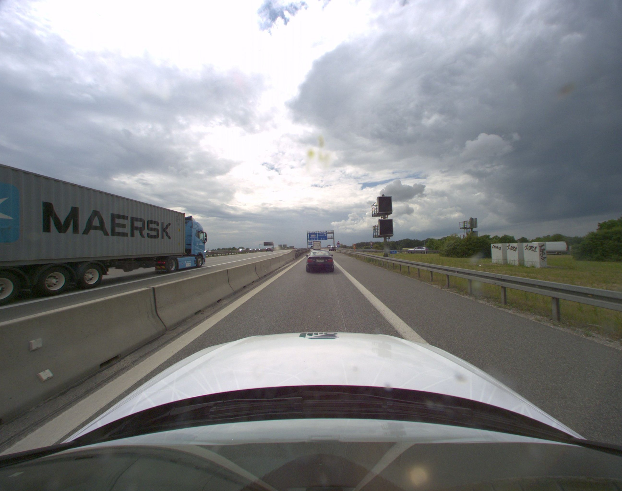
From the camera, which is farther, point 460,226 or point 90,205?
point 460,226

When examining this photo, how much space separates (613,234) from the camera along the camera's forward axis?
826 inches

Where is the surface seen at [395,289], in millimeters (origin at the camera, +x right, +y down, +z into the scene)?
(2811, 1562, 8131)

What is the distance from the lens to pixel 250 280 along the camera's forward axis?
9967mm

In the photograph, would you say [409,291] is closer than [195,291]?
No

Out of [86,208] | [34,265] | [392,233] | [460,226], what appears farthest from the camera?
[460,226]

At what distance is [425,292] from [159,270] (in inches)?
557

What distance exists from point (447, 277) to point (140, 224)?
1526 centimetres

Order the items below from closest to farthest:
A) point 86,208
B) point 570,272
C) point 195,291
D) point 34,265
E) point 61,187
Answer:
point 195,291, point 34,265, point 61,187, point 86,208, point 570,272

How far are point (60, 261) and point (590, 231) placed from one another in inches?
1512

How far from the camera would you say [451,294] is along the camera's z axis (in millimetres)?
7296

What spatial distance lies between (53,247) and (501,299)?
1403 centimetres

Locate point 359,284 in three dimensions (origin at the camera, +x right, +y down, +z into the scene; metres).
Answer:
(1.72, 1.58, 9.12)

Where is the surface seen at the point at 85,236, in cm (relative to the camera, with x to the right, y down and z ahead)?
(-890, -31, 901)

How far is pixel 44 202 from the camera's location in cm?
761

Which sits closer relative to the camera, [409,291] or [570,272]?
[409,291]

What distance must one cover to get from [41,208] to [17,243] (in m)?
1.29

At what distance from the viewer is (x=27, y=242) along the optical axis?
713cm

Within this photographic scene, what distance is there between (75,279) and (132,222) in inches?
145

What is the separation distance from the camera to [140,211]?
39.6ft

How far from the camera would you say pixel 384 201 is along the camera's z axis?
2322cm

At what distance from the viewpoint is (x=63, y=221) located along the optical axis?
820 cm

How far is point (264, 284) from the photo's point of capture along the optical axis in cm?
967
